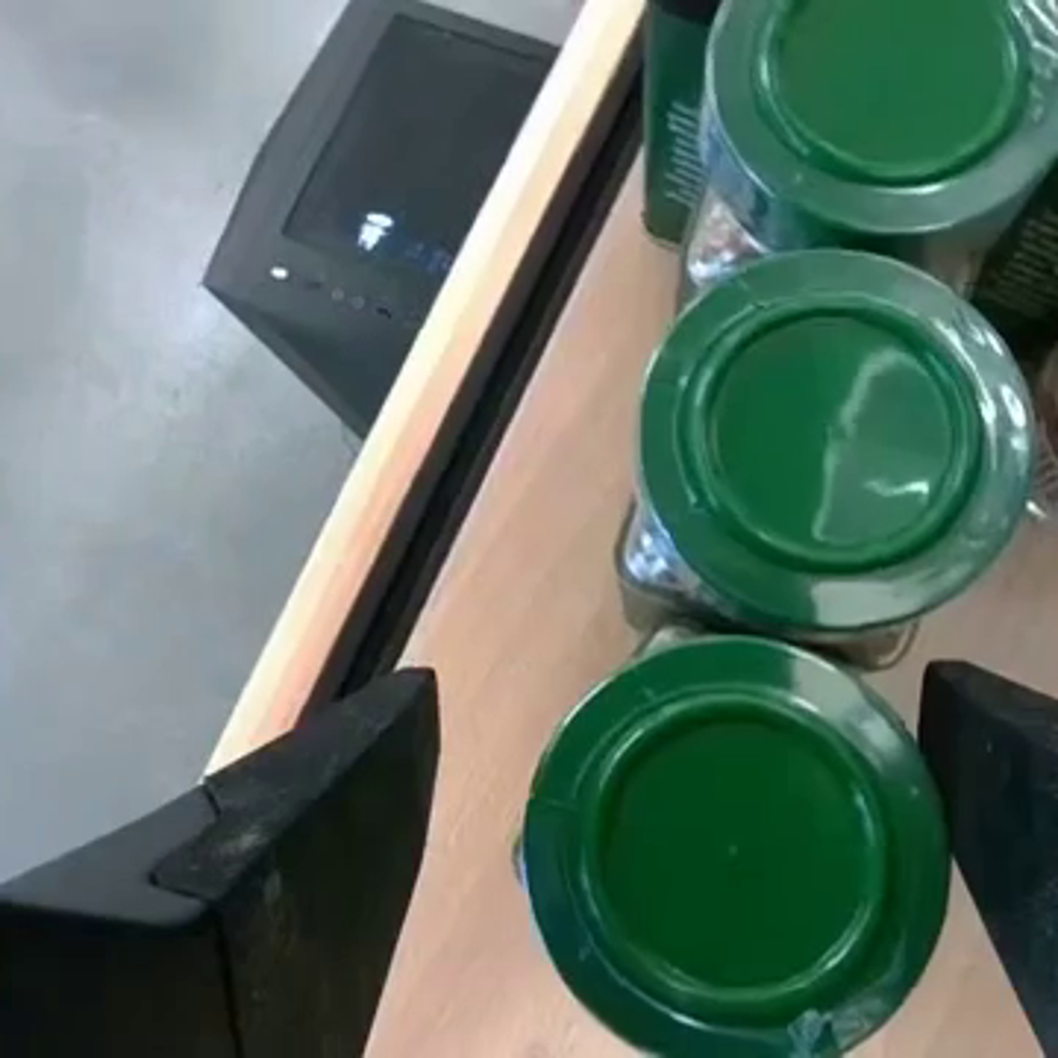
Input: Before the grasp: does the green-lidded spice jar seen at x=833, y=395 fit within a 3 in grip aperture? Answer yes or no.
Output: Yes.
